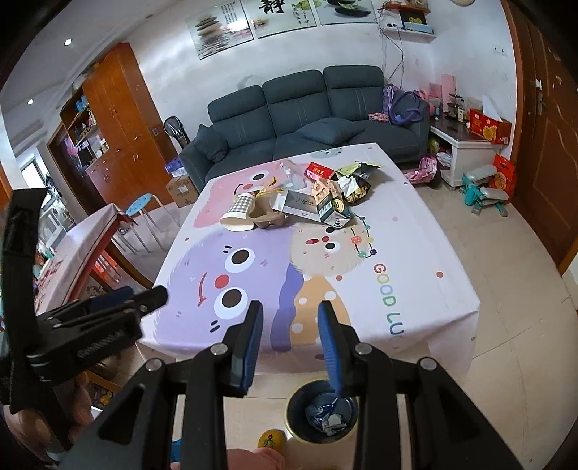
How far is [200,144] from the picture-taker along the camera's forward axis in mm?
1612

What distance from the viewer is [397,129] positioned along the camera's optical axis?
1404 millimetres

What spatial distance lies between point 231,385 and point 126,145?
9.443ft

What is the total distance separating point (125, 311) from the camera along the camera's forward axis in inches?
4.40

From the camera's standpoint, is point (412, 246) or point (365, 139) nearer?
point (412, 246)

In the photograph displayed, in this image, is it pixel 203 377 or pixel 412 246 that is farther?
pixel 412 246

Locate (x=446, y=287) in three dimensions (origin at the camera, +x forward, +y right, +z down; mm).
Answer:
(281, 246, 60)

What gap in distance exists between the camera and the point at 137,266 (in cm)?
172.6

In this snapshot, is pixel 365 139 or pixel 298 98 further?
pixel 298 98

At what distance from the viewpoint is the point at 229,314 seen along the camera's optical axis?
35.8 cm

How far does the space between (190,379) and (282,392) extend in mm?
919

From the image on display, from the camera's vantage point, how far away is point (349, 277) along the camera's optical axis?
34.8 cm

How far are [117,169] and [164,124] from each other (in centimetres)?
85.4

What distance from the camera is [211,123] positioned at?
205.8 centimetres

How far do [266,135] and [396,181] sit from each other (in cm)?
176.7

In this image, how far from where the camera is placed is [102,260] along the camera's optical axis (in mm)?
1739

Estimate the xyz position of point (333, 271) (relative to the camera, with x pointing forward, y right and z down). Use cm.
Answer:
(36.5, 7.3, 3.7)
